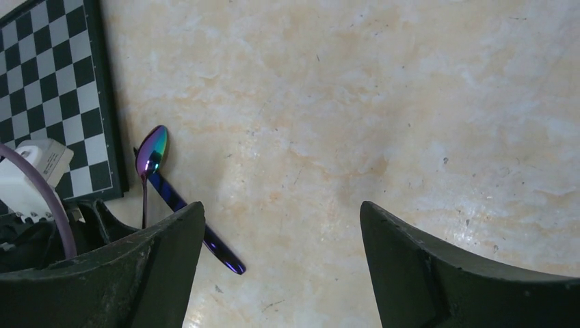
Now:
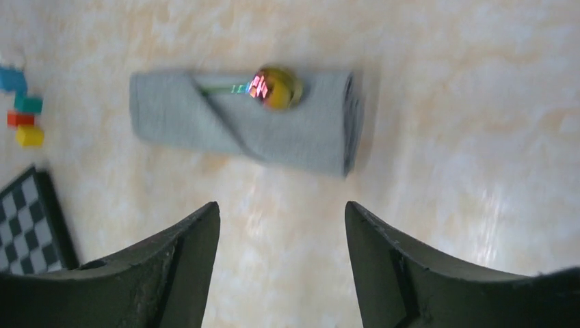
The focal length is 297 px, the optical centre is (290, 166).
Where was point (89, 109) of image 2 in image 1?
out of view
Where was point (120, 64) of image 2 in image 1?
out of view
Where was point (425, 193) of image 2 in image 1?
out of view
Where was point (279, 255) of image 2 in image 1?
[392, 79]
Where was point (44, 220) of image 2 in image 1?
[84, 32]
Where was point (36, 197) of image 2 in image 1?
[79, 6]
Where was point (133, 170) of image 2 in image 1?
out of view
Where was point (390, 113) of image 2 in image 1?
out of view
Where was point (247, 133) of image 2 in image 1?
out of view
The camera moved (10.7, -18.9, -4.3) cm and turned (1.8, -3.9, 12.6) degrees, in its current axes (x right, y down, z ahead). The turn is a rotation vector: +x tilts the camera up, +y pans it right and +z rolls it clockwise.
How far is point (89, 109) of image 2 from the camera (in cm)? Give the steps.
In image 1: out of view, so can't triangulate
Depth by eye ≈ 42.8 cm
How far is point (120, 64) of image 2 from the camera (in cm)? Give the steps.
In image 1: out of view, so can't triangulate
Depth by eye ≈ 39.5 cm
